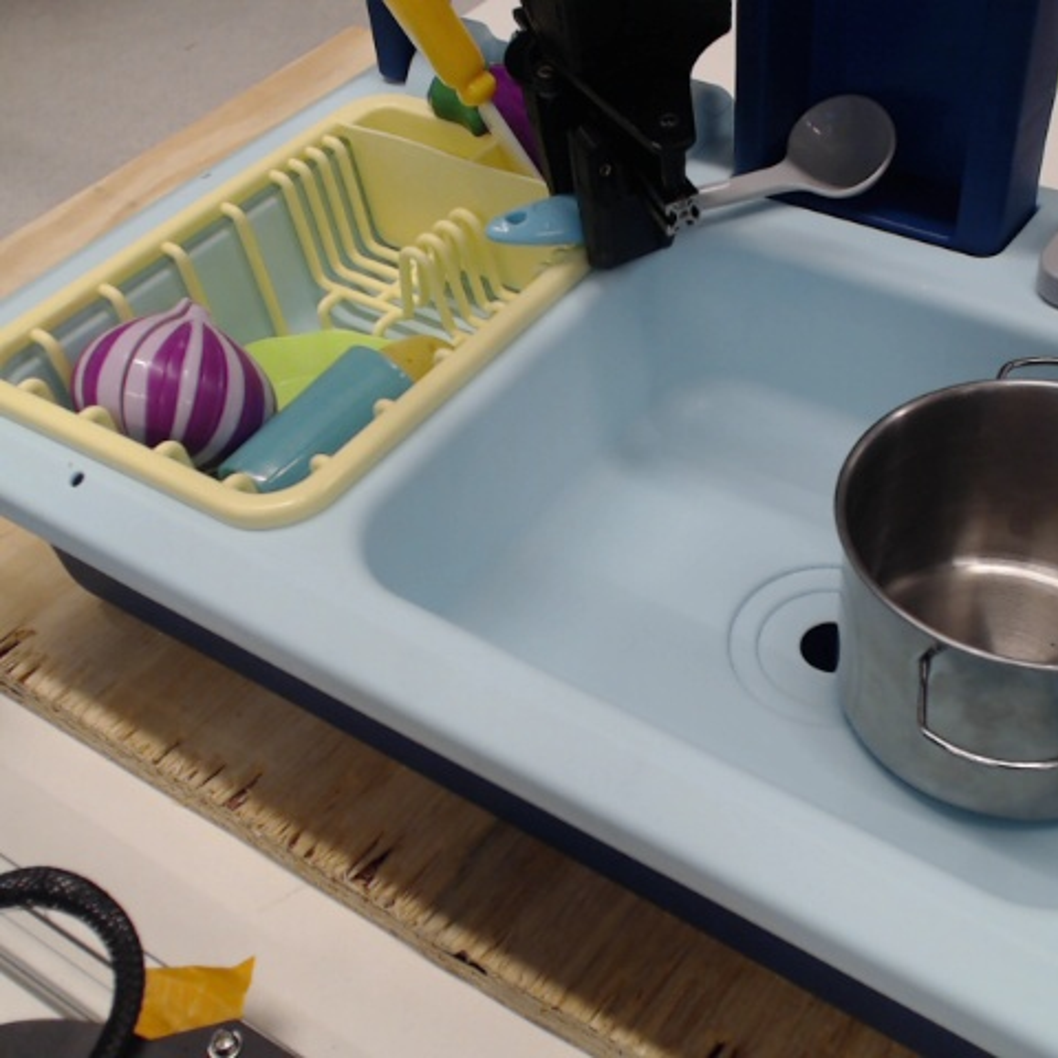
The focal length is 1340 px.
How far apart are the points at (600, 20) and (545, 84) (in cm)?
4.4
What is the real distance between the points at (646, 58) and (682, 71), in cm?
1.1
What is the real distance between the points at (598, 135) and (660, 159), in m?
0.024
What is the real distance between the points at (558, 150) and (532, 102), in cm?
2.0
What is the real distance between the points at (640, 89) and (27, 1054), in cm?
25.4
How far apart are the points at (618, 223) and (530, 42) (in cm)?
5.5
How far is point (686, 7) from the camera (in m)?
0.343
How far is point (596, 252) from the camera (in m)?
0.379
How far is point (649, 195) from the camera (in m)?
0.345
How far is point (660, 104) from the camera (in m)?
0.333
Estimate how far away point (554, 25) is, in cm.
34.2
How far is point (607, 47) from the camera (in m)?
0.341
